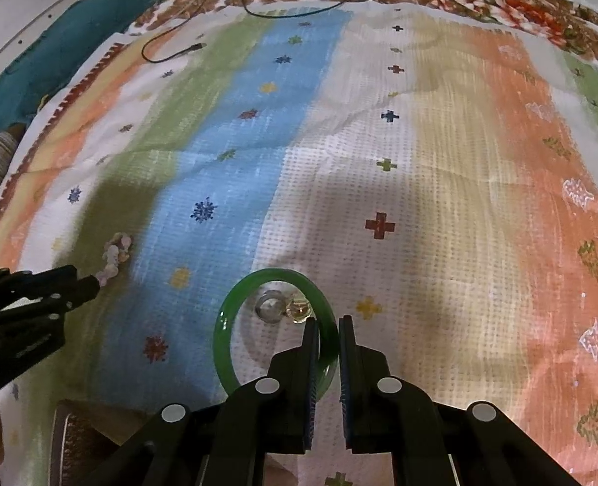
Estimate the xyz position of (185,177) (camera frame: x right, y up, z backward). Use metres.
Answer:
(-0.106, 0.061, -0.263)

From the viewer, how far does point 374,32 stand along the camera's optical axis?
1.151 ft

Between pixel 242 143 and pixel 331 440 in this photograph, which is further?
pixel 242 143

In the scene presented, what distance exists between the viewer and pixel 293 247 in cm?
21.0

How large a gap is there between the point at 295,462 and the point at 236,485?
13.1cm

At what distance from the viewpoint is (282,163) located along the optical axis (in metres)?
0.247

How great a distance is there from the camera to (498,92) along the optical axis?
0.862 feet

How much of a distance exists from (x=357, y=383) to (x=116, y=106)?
48.9 centimetres

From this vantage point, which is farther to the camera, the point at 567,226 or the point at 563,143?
the point at 563,143

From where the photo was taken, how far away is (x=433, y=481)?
0.041 meters

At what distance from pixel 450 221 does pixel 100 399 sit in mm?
301

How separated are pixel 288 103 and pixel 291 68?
0.078 meters

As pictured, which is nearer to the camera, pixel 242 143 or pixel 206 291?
pixel 206 291

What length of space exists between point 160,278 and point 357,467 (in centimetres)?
19.2

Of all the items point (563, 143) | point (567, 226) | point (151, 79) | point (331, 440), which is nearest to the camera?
point (331, 440)

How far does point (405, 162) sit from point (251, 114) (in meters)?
0.163

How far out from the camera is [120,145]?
0.314 metres

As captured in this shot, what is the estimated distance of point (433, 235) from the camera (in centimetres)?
19.4

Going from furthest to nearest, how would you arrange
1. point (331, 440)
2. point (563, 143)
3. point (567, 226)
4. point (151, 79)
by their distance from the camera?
point (151, 79), point (563, 143), point (567, 226), point (331, 440)

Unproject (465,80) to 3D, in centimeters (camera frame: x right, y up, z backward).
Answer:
(18.5, 19.1, -27.2)

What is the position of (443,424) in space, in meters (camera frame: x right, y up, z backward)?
(0.037, -0.048, -0.062)

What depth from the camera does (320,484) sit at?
0.448 ft

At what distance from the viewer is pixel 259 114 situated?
287 millimetres
